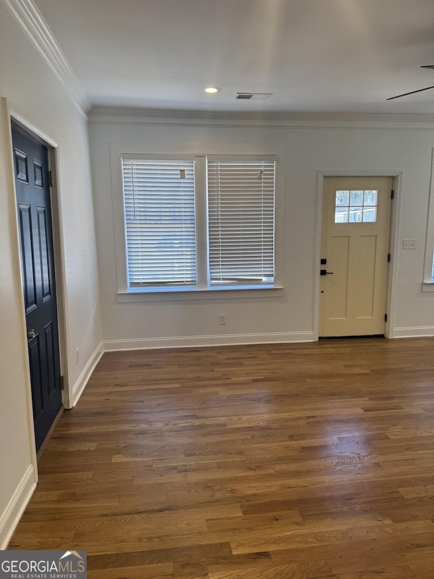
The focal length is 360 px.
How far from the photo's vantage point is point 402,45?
8.52ft

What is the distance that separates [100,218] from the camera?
4.16 m

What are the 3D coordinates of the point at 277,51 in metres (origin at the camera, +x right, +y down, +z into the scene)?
(0.44, -1.75, 2.64)

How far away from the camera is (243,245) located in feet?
14.5

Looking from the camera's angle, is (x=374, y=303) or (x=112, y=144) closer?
(x=112, y=144)

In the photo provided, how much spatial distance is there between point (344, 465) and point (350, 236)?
3.08 m

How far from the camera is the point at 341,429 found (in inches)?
105

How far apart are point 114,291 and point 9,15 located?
111 inches

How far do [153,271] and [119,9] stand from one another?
2.66m

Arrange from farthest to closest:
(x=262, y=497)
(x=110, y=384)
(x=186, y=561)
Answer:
(x=110, y=384)
(x=262, y=497)
(x=186, y=561)

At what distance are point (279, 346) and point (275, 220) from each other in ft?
5.14

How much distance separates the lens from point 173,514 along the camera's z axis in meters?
1.88

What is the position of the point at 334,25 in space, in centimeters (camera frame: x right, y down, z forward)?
(76, -169, 230)

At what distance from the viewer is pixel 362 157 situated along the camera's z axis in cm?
442

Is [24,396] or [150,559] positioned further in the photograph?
[24,396]

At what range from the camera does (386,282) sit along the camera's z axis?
15.6ft

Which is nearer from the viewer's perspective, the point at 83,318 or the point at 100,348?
the point at 83,318

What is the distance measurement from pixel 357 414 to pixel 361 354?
1493 mm

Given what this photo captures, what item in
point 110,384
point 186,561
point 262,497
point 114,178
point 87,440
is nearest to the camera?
point 186,561

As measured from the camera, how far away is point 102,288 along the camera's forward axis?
426 cm

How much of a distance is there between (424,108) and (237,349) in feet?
11.5

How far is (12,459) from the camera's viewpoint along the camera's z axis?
5.95 feet

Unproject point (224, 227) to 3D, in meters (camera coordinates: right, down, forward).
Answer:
(0.09, -0.76, 4.36)
